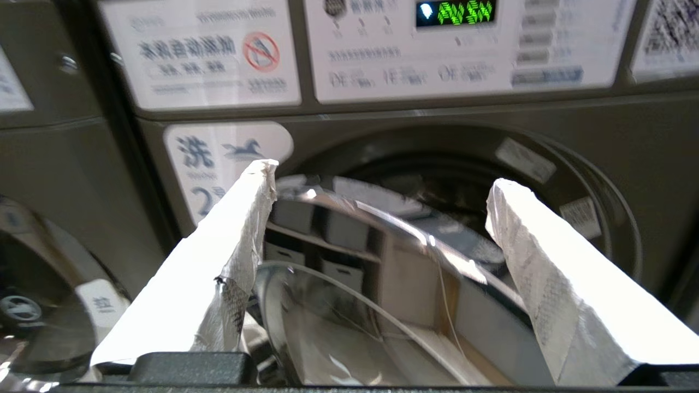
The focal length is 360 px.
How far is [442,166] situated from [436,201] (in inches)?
1.77

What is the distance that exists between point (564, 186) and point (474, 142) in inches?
4.82

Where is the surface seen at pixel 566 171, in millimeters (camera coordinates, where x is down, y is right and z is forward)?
(-32, 241, 394)

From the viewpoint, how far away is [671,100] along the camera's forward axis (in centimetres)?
34.4

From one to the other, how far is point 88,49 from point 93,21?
0.097ft

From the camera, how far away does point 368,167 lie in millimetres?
401

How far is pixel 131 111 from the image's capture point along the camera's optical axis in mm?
382

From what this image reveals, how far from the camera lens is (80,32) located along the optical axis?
338 mm

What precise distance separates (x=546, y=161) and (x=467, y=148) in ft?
0.29

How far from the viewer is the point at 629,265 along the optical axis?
466 millimetres

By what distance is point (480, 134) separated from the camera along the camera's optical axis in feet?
1.23

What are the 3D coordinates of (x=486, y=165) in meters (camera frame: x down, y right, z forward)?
(-0.038, 0.152, 0.395)

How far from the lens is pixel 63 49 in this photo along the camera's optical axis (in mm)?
345

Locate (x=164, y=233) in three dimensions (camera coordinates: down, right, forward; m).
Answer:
(0.045, -0.246, 0.470)

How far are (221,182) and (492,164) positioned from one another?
0.31 meters

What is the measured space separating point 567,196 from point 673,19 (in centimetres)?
18.6

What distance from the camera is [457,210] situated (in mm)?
420

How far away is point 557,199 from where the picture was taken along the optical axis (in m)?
0.41
